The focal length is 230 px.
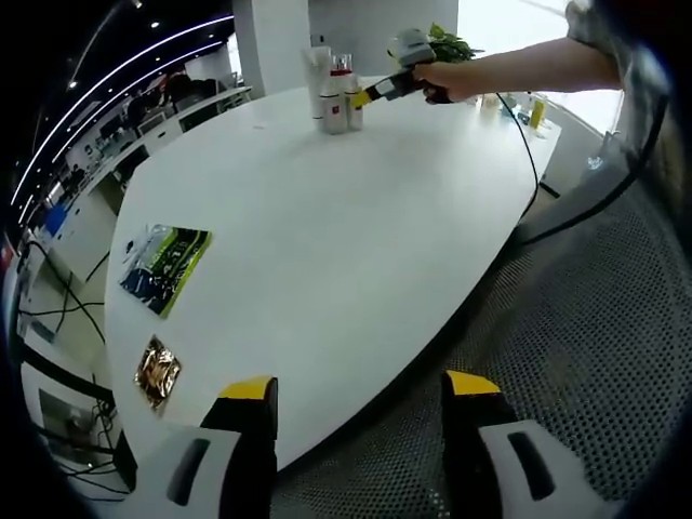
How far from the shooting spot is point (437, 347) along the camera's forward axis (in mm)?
160

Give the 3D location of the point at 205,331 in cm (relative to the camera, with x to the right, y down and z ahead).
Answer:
(-13.3, 5.1, 16.5)

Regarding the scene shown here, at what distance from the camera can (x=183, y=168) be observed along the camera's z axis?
38.1 cm

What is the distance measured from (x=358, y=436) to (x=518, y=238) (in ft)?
0.855

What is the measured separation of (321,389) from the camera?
0.141 meters

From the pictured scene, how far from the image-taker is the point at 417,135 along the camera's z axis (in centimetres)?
36.9

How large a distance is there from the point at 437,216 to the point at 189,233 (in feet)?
0.999

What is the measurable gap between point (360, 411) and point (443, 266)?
0.139m

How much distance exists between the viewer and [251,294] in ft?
0.609

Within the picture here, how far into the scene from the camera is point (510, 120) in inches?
22.08

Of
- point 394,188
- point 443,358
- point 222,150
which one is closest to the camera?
point 443,358

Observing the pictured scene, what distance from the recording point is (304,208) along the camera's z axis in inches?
9.73

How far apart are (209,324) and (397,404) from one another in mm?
168

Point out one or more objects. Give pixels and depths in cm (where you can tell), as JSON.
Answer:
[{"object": "red collar", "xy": [340, 72]}, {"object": "potted plant", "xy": [449, 45]}, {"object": "tall white tube", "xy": [317, 67]}, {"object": "small bottle", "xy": [330, 115], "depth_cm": 34.1}, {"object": "white table", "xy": [324, 249], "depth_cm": 21.1}, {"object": "black cable", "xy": [530, 151]}]

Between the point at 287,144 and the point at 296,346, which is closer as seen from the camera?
the point at 296,346

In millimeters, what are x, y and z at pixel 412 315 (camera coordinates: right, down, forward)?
(43, 32, 170)

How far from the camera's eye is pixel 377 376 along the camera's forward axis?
145 mm

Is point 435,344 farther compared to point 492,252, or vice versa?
point 492,252
